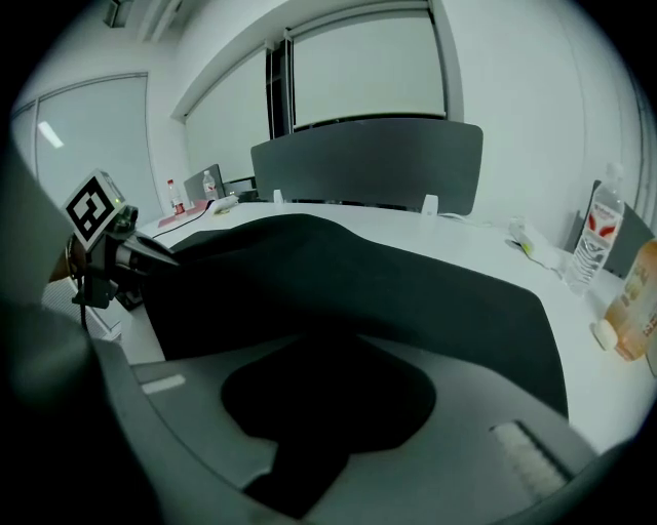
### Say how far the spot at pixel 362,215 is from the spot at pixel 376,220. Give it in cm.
Straight line: 5.1 cm.

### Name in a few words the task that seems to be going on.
Handling or spreading a black cloth

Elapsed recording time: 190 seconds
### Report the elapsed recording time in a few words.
190 seconds

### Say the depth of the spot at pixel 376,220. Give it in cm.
Roughly 34.7 cm.

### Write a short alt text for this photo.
Wrist-camera view of a white office desk

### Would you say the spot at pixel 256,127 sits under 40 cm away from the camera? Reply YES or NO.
NO

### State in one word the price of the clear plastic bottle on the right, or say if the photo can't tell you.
Unknown

